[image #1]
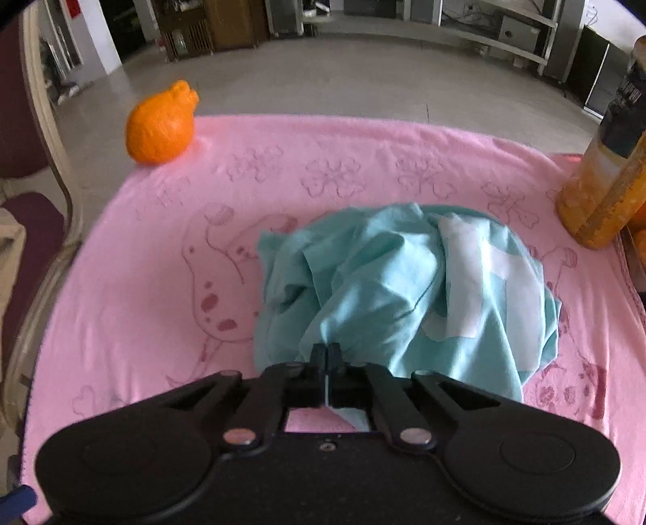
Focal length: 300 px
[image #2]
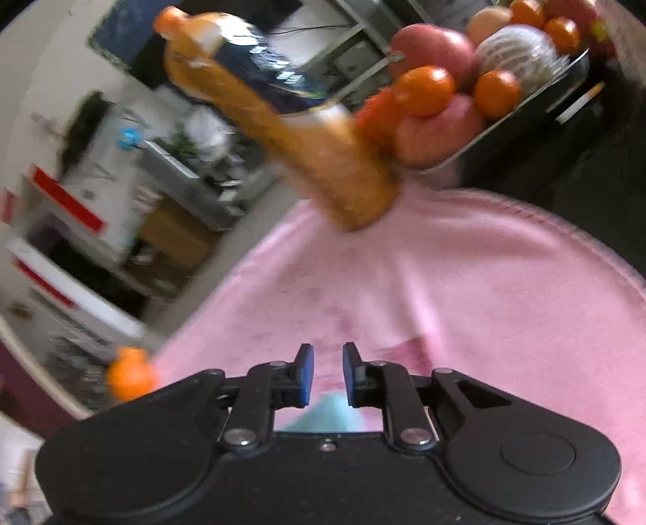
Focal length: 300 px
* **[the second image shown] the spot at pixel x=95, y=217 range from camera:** 214 centimeters.
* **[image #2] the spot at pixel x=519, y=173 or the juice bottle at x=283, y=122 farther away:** The juice bottle at x=283, y=122.
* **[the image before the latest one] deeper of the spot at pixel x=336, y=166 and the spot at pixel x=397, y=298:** The spot at pixel x=336, y=166.
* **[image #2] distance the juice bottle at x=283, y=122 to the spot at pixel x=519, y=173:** 19 centimeters.
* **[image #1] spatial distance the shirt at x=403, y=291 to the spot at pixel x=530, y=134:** 138 centimeters.
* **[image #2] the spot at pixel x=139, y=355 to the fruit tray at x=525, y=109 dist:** 69 centimeters.
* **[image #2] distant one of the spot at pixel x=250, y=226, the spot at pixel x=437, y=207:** The spot at pixel x=250, y=226.
